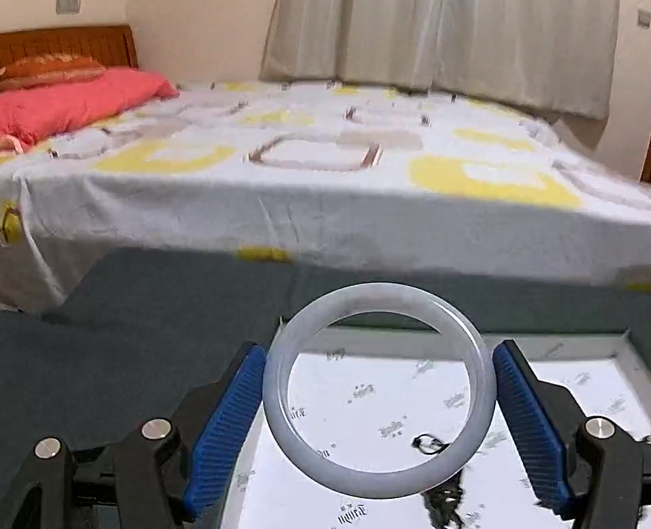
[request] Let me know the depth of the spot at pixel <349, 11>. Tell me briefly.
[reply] That's 1.54 metres.
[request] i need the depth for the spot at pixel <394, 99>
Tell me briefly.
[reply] Looks like 1.44 metres.
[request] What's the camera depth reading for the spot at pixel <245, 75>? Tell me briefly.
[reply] The depth is 1.83 metres.
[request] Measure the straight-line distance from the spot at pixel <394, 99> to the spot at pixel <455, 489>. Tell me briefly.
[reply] Around 1.46 metres, point to point.
